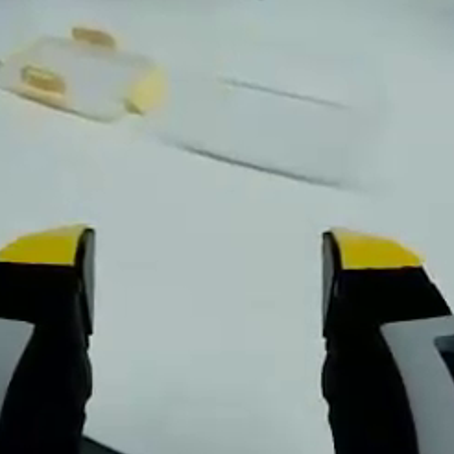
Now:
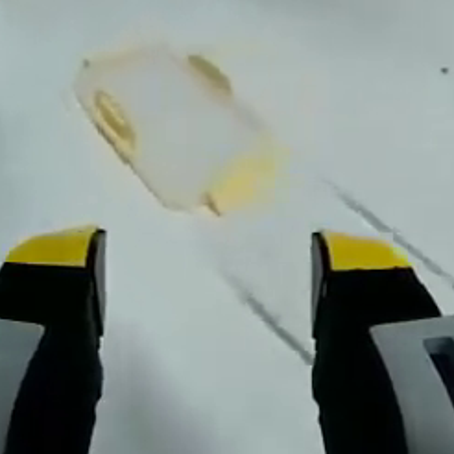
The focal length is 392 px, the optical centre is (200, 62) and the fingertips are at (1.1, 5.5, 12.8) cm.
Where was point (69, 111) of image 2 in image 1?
[0, 97]
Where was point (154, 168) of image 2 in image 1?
[85, 101]
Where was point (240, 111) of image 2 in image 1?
[130, 56]
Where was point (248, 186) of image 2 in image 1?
[157, 93]
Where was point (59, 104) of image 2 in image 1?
out of view
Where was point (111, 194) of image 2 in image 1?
[58, 134]
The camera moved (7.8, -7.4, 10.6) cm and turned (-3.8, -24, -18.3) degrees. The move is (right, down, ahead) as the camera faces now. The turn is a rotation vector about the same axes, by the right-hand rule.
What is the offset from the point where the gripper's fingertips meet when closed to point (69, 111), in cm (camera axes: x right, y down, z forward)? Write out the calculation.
Match in image 1: (0, 97)
Lens distortion: too large to triangulate
Estimated depth ≈ 32.5 cm
Right of the camera ≈ -11.4 cm
Down from the camera ≈ 4.3 cm
Offset = (right, down, depth) - fingertips = (-11.4, 4.3, 32.5) - (1.1, 5.5, 12.8) = (-12.5, -1.2, 19.7) cm
Between the fingers? no
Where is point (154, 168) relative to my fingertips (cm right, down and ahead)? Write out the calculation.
Match in image 1: (85, 101)
Lens distortion: small
Corrected for the turn = (85, 101) rotated by (3.8, 24, 18.3) degrees = (248, 63)
Shift in y = 63 - 168 = -105 px
Pixels from centre = 63 - 62 = 1 px
Depth = (focal length · move down - pixels from centre · move ahead) / shift = (392 · (-7.4) - 1 · 10.6) / (-105) = (-2900.8 - 10.6) / (-105) = -2911.4 / (-105) = 27.7 cm
Right of the camera ≈ -3.4 cm
Down from the camera ≈ 7.8 cm
Offset = (right, down, depth) - fingertips = (-3.4, 7.8, 27.7) - (1.1, 5.5, 12.8) = (-4.5, 2.3, 14.9) cm
Between the fingers? no
